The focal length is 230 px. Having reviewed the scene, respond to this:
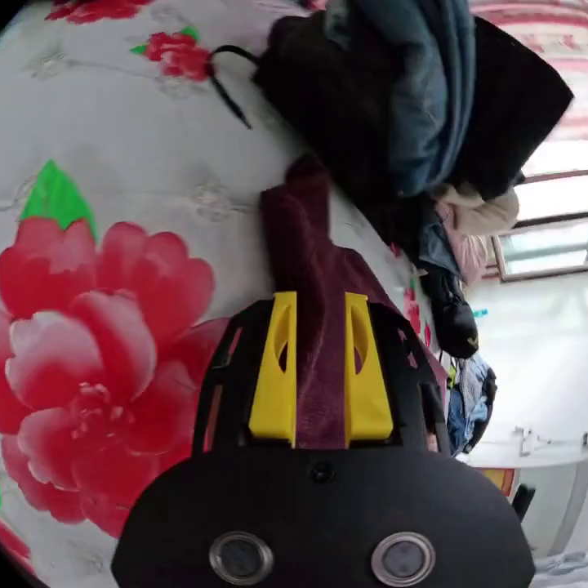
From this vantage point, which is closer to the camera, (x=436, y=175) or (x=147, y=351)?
(x=147, y=351)

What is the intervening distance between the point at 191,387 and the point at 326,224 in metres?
0.312

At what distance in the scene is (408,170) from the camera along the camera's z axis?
1.261ft

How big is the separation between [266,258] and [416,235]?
633 mm

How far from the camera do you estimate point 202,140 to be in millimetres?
264

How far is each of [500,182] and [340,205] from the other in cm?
46.2

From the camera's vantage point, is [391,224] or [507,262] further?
[507,262]

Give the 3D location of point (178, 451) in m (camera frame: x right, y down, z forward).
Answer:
(-0.131, 0.167, 0.202)

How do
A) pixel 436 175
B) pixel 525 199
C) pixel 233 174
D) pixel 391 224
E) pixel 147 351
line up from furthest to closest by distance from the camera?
pixel 525 199, pixel 391 224, pixel 436 175, pixel 233 174, pixel 147 351

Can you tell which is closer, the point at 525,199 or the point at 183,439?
the point at 183,439

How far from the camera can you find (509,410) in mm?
2216

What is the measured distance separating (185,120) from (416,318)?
96.8 centimetres

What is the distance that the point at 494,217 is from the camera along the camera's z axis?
26.11 inches

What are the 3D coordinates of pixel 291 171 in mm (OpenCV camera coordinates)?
(-9, -220, 384)

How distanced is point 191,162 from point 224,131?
0.286ft

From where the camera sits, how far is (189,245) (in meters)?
0.250

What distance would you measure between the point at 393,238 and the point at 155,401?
2.490 ft

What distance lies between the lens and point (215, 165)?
27.9cm

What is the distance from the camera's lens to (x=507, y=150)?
13.29 inches

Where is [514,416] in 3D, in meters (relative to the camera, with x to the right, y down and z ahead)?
(3.208, 1.884, 2.111)

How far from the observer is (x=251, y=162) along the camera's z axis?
1.071 ft

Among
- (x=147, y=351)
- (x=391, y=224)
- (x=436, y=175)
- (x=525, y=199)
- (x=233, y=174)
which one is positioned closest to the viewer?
(x=147, y=351)

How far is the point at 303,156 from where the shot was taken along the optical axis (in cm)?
41.5
